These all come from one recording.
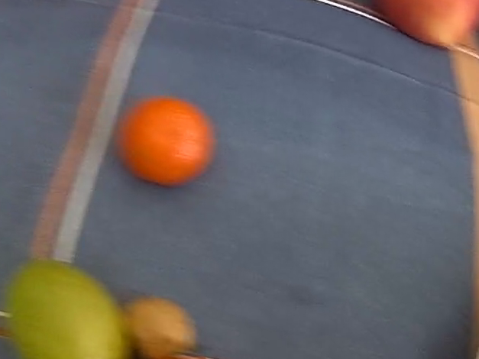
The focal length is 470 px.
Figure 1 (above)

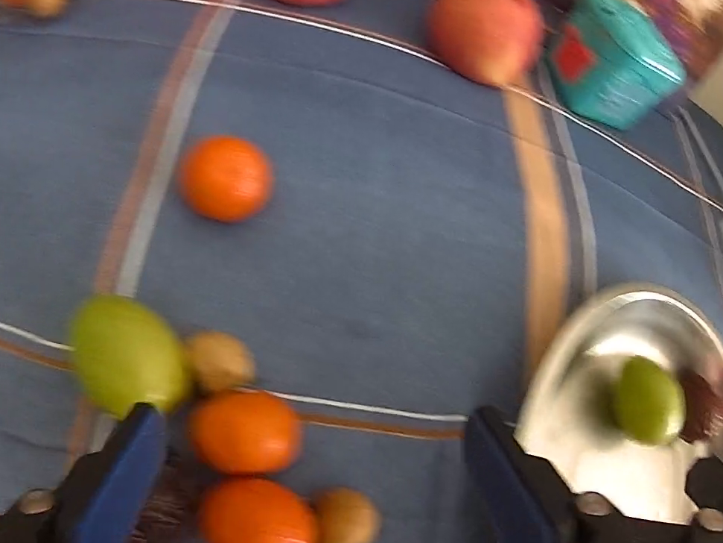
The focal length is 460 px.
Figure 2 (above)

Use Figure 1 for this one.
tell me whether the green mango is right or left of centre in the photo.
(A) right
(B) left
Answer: B
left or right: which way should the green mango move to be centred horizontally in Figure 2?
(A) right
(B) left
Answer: A
